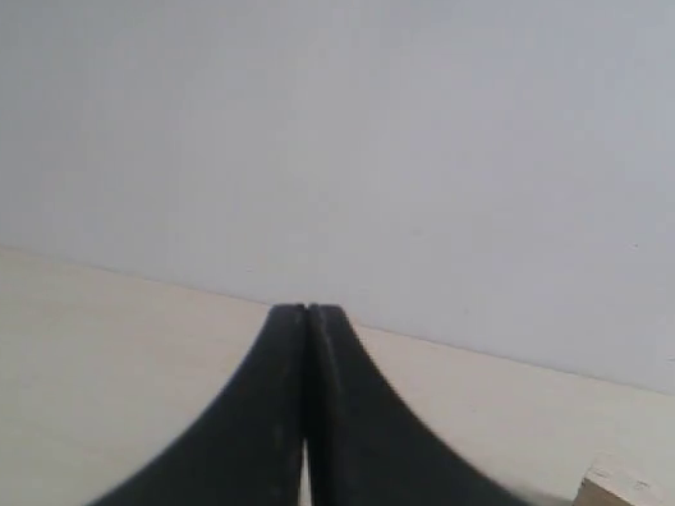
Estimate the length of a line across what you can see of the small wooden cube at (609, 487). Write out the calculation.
Physical size ≈ 5.3 cm
Endpoints: (581, 487), (659, 487)
Size in the image = 659 - 581 = 78 px
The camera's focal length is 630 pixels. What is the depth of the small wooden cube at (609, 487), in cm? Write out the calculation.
Depth = focal length * physical size / size in the image = 630 * 5.3 / 78 = 42.8 cm
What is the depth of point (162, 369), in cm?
53.4
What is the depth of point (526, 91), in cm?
60.7
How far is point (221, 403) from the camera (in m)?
0.082
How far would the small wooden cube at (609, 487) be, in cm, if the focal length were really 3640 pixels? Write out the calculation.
Depth = focal length * physical size / size in the image = 3640 * 5.3 / 78 = 247.3 cm
